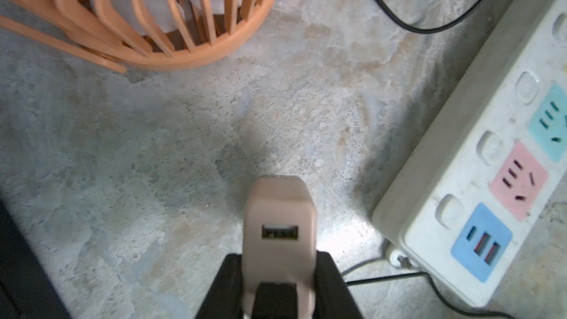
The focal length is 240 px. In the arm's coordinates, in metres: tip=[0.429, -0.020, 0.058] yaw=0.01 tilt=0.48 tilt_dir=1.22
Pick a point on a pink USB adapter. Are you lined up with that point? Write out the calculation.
Pink USB adapter: pixel (279, 217)
Spot straight below the gripper: (278, 262)
Offset right in the picture ≈ -0.003 m
Offset up in the picture ≈ 0.023 m
Picture right, in the arm's axes = (cos(yaw), sin(yaw)) = (cos(0.01), sin(0.01)) = (1.000, 0.010)
Picture up, in the arm's axes = (-sin(yaw), cos(yaw)) = (-0.010, 1.000)
Move = offset right · picture right + offset up · picture up = -0.003 · (1.000, 0.010) + 0.023 · (-0.010, 1.000) = (-0.003, 0.023) m
Goal = tip + move = (0.429, -0.020) + (-0.003, 0.023) = (0.426, 0.003) m
Length of the move = √((-0.003)² + 0.023²) = 0.023 m
Lined up (within 0.02 m)? 0.023 ≥ 0.02, so no
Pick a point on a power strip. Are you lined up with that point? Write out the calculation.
Power strip: pixel (431, 169)
Spot straight below the gripper: (278, 262)
Offset right in the picture ≈ 0.091 m
Offset up in the picture ≈ 0.026 m
Picture right, in the arm's axes = (cos(yaw), sin(yaw)) = (cos(0.01), sin(0.01)) = (1.000, 0.010)
Picture up, in the arm's axes = (-sin(yaw), cos(yaw)) = (-0.010, 1.000)
Move = offset right · picture right + offset up · picture up = 0.091 · (1.000, 0.010) + 0.026 · (-0.010, 1.000) = (0.091, 0.027) m
Goal = tip + move = (0.429, -0.020) + (0.091, 0.027) = (0.520, 0.007) m
Length of the move = √(0.091² + 0.027²) = 0.095 m
Lined up (within 0.02 m)? 0.095 ≥ 0.02, so no
